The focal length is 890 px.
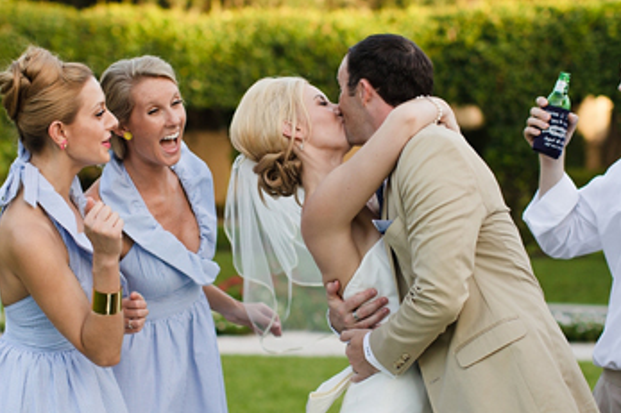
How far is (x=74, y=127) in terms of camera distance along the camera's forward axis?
3088 millimetres

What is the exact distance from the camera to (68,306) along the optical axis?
2.86m

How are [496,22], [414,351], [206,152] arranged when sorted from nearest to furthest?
[414,351]
[496,22]
[206,152]

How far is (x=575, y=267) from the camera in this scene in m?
16.9

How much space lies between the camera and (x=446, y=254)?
254 cm

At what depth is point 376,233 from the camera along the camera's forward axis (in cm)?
306

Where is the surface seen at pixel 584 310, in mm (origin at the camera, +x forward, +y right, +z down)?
(12265, 3821, 1450)

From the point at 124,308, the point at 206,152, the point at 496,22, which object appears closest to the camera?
the point at 124,308

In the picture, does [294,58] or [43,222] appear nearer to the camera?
[43,222]

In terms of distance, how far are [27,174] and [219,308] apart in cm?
123

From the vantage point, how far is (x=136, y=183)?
3680mm

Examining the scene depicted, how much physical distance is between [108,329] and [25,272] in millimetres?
313

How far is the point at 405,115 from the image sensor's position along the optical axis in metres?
2.75

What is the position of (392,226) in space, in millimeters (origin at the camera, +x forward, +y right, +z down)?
(2768, 256, 61)

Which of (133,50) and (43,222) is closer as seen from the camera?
(43,222)

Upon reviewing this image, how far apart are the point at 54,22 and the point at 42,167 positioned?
687 inches

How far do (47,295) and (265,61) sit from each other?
646 inches

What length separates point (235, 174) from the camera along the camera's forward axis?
11.5ft

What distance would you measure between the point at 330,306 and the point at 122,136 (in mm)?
1172

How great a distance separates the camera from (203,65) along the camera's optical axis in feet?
62.8

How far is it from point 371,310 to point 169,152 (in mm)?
1128

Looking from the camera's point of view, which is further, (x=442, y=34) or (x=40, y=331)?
(x=442, y=34)

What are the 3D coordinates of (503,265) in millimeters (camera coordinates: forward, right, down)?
(2743, 600, 183)
